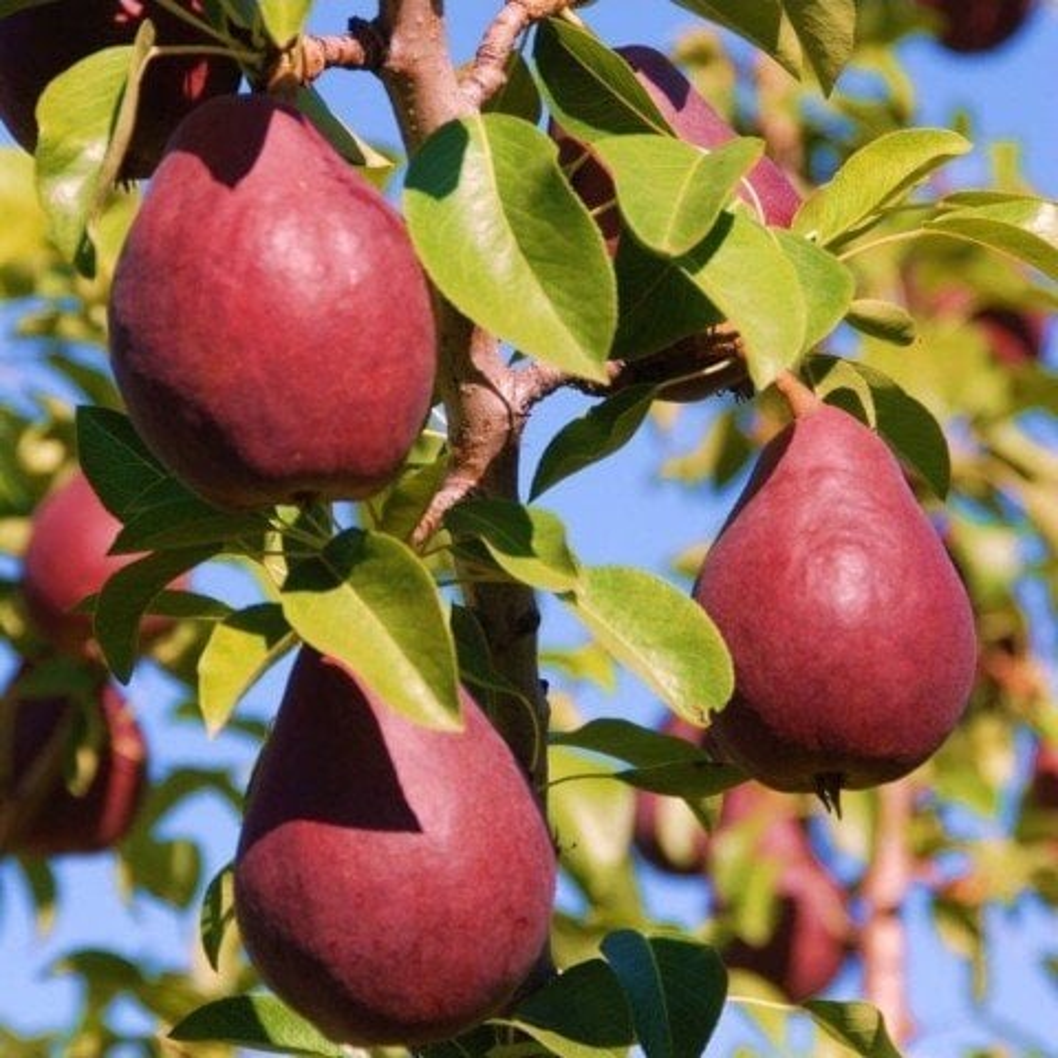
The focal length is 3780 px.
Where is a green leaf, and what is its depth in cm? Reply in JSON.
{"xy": [512, 241], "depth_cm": 86.8}
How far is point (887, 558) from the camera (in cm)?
91.2
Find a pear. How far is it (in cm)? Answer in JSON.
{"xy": [836, 613], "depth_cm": 90.1}
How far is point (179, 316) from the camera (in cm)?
82.0
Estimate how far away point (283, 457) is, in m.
0.822
